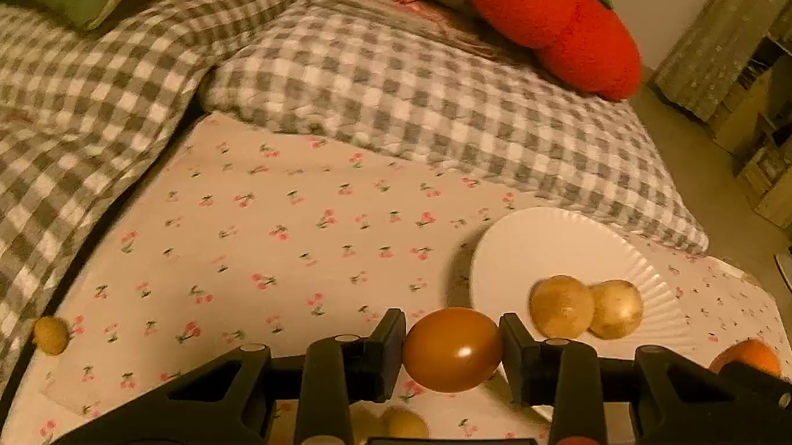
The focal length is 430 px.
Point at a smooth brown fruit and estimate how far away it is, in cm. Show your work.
Location: (453, 350)
Edge pixels: (452, 307), (452, 393)
Span in the image = 393 - 307 = 86 px
Physical span ~ 2.8 cm
Depth = focal length * physical span / span in the image = 430 * 2.8 / 86 = 14.0 cm
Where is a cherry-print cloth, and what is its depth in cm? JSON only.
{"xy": [279, 243], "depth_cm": 31.3}
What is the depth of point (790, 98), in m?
1.78
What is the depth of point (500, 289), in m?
0.32
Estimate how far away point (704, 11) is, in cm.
187.8
